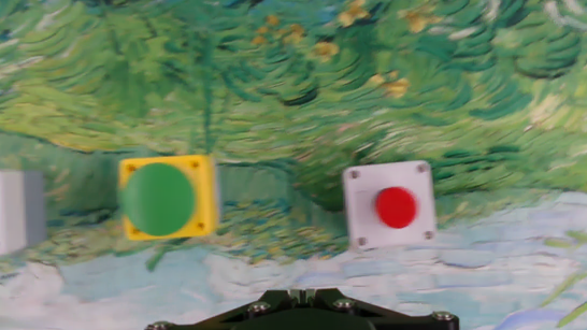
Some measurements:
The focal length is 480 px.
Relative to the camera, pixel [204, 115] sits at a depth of 48.7 cm.
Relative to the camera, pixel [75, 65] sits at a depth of 48.8 cm.
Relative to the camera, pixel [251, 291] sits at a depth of 48.6 cm.
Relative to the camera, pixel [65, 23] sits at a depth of 48.8 cm.
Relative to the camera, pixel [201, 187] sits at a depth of 42.0 cm.
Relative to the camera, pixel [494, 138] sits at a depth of 48.4 cm.
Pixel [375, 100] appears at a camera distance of 48.5 cm.
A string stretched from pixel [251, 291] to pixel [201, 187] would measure 13.1 cm.
